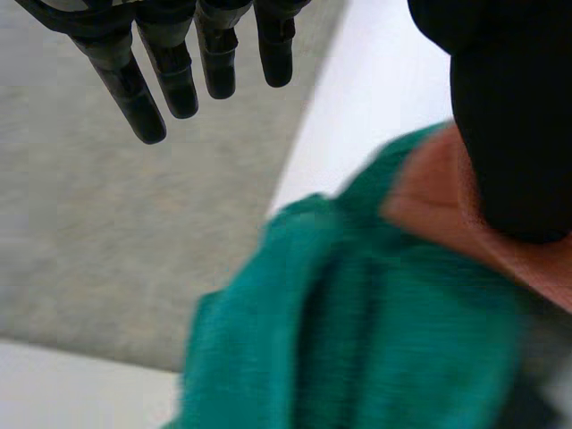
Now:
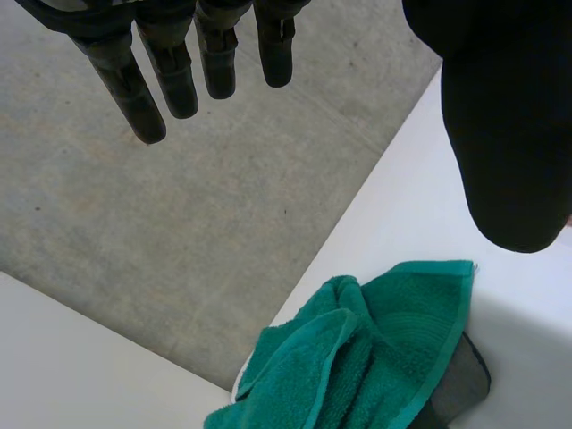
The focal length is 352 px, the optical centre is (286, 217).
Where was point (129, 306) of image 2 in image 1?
[54, 311]
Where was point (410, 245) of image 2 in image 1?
[388, 131]
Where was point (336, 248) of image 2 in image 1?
[295, 179]
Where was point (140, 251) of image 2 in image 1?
[48, 240]
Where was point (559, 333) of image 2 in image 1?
out of view
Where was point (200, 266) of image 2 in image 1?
[133, 241]
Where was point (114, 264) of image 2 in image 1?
[17, 264]
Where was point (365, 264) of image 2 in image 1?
[333, 182]
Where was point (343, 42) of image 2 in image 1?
out of view
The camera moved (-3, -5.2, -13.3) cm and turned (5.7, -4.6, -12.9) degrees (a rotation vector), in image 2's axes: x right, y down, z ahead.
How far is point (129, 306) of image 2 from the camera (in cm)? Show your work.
In image 1: (54, 311)
Lens distortion: small
With the camera's turn undone = (54, 311) rotated by (-5.7, 4.6, 12.9) degrees = (69, 293)
Shift in x = 69 - 129 = -60 px
Pixels from centre = 69 - 286 = -217 px
Depth = (focal length * move right - pixels from centre * move ahead) / shift = (352 * (-3) - (-217) * (-13.3)) / (-60) = (-1056 - 2886.1) / (-60) = -3942.1 / (-60) = 65.7 cm
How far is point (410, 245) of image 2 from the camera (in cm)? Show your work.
In image 1: (388, 131)
Lens distortion: small
With the camera's turn undone = (388, 131) rotated by (-5.7, 4.6, 12.9) degrees = (430, 193)
Shift in y = 193 - 245 = -52 px
Pixels from centre = 193 - 217 = -24 px
Depth = (focal length * move down - pixels from centre * move ahead) / shift = (352 * (-5.2) - (-24) * (-13.3)) / (-52) = (-1830.4 - 319.2) / (-52) = -2149.6 / (-52) = 41.3 cm
